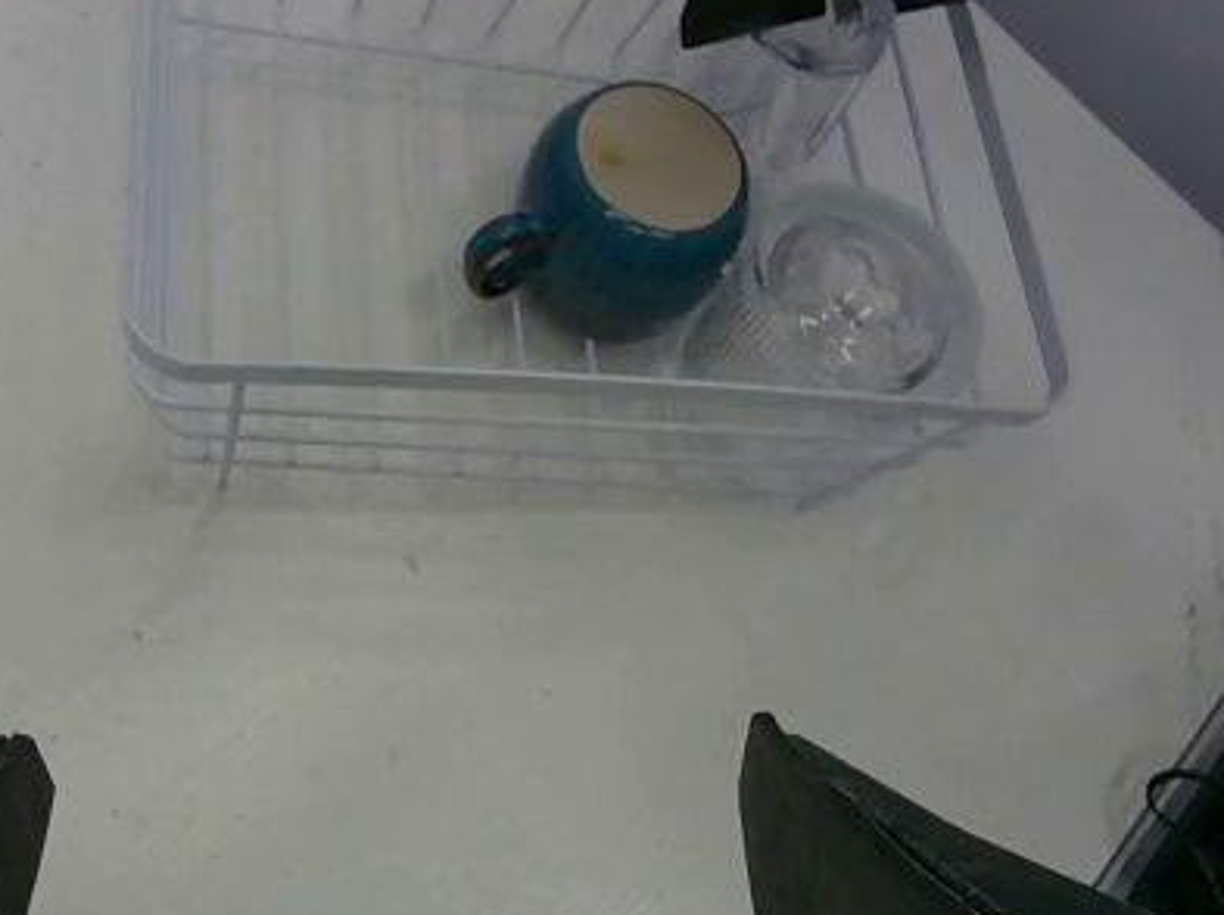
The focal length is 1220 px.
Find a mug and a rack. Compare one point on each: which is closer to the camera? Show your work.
Mug: pixel (624, 234), depth ≈ 42.1 cm
Rack: pixel (359, 32), depth ≈ 52.3 cm
Comparison: 42.1 < 52.3
Closer: mug
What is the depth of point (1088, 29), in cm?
65.2
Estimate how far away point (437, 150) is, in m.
0.512
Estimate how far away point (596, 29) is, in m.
0.557
